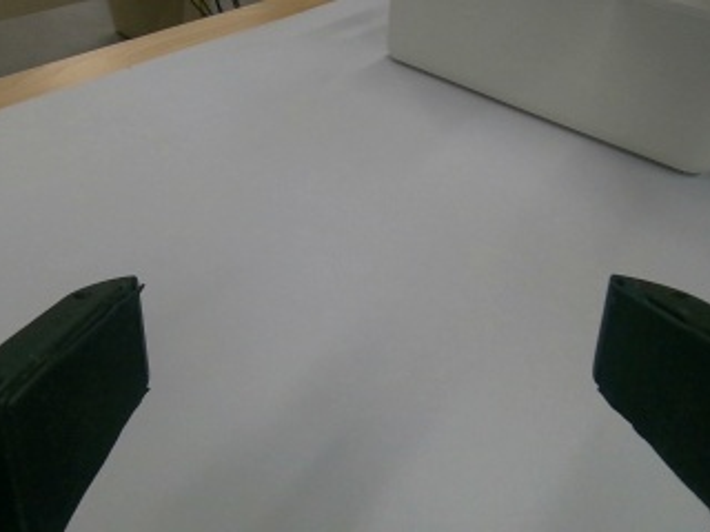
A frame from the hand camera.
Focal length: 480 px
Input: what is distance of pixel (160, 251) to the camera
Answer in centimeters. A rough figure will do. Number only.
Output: 24
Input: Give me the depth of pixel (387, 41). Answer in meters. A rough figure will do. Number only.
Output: 0.45
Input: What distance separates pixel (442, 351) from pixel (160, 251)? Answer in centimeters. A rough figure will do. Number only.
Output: 15
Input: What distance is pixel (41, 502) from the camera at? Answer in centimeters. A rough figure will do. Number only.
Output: 6
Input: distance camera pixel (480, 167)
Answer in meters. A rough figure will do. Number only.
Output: 0.32
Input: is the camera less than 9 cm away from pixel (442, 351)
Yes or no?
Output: no
